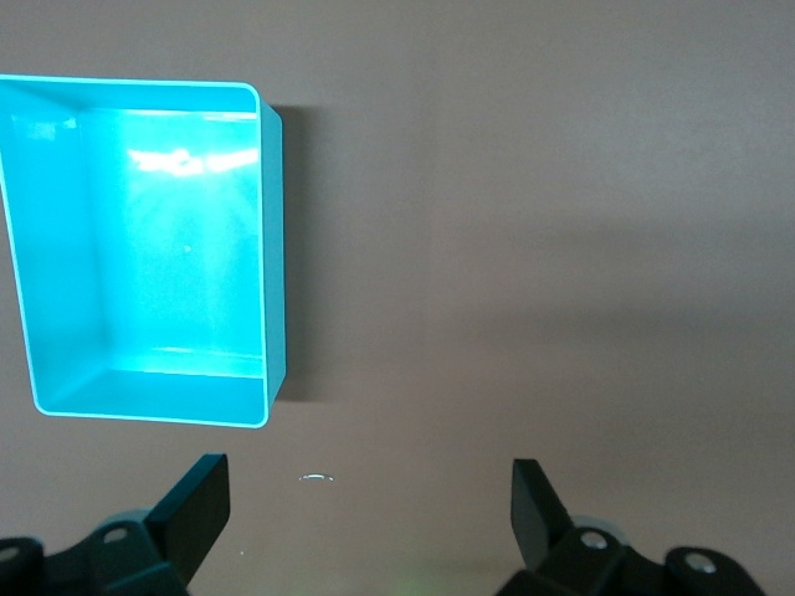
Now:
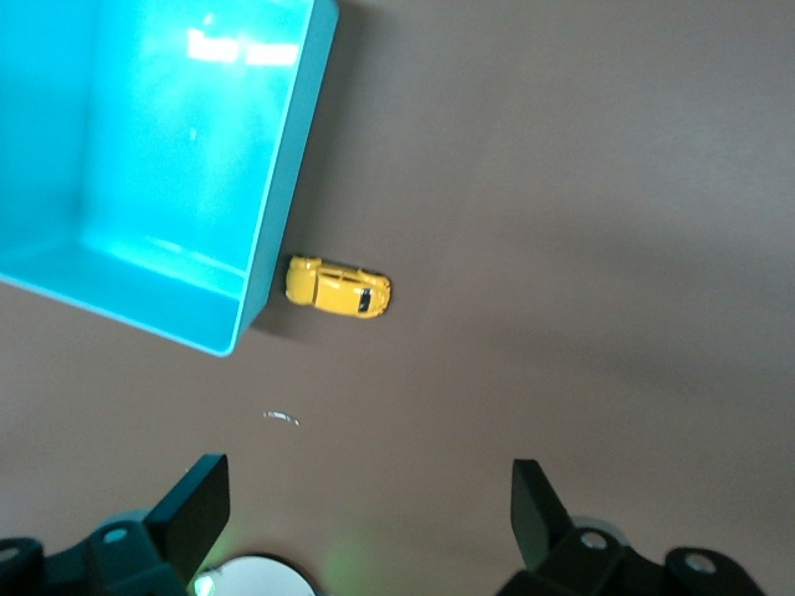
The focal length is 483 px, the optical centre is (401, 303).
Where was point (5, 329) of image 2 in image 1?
[62, 463]
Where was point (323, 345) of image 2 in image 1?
[344, 399]
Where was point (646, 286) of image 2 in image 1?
[606, 267]
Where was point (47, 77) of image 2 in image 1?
[61, 238]
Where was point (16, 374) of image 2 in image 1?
[80, 502]
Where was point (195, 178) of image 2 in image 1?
[197, 285]
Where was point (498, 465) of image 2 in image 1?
hidden
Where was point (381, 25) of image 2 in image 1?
[319, 120]
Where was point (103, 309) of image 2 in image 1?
[147, 418]
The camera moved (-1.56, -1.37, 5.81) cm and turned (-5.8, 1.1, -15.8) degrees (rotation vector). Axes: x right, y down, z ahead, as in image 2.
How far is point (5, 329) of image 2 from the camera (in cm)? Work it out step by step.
Match in image 1: (62, 463)
Lens distortion: small
Without the rotation = (62, 463) rotated by (5.8, -1.1, 15.8) degrees = (30, 315)
Disparity in x = 30 - 5 = 25 px
Pixels from centre = 30 - 401 = -371 px
Depth = (focal length × move right - pixels from centre × move ahead) / disparity = (483 × (-1.56) - (-371) × 5.81) / 25 = (-753.48 - (-2155.51)) / 25 = 1402.03 / 25 = 56.1 cm
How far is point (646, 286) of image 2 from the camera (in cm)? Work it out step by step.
Match in image 1: (606, 267)
Lens distortion: small
Without the rotation = (606, 267) rotated by (5.8, -1.1, 15.8) degrees = (605, 275)
Disparity in x = 605 - 646 = -41 px
Pixels from centre = 605 - 401 = 204 px
Depth = (focal length × move right - pixels from centre × move ahead) / disparity = (483 × (-1.56) - 204 × 5.81) / (-41) = (-753.48 - 1185.24) / (-41) = -1938.72 / (-41) = 47.3 cm
